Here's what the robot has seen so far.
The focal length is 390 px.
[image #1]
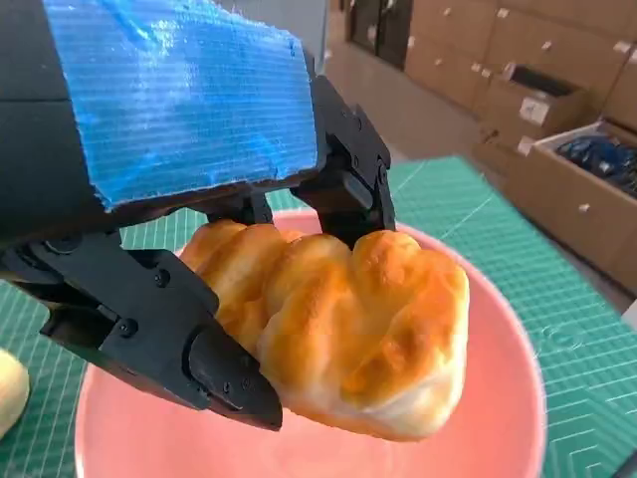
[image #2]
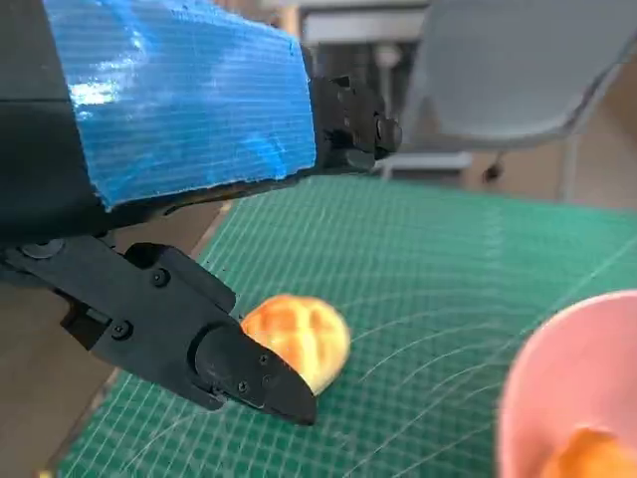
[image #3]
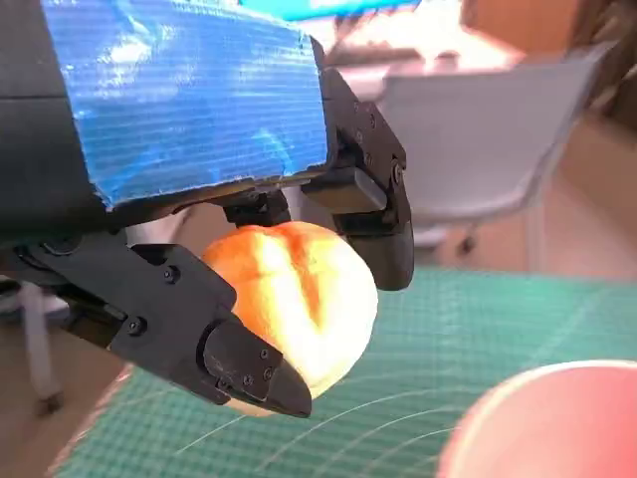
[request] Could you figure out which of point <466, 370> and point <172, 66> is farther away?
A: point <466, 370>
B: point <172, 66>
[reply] A
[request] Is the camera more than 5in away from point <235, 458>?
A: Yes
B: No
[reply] A
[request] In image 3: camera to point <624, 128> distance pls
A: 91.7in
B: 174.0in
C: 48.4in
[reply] A
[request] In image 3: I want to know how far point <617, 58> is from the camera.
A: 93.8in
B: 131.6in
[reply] A
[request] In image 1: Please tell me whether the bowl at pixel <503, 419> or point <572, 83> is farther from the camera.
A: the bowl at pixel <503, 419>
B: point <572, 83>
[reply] B
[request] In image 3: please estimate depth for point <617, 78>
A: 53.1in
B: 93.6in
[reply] B
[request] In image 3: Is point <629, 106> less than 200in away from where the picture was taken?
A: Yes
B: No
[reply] A
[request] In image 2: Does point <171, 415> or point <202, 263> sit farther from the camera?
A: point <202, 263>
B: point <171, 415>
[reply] A
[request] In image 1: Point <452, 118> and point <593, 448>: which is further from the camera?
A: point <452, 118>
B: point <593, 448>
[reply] A
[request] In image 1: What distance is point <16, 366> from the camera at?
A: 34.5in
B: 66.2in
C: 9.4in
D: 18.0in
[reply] C
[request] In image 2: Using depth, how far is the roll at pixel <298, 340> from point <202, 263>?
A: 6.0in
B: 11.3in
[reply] A
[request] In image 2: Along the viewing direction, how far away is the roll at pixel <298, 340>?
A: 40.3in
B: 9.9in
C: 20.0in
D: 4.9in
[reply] B
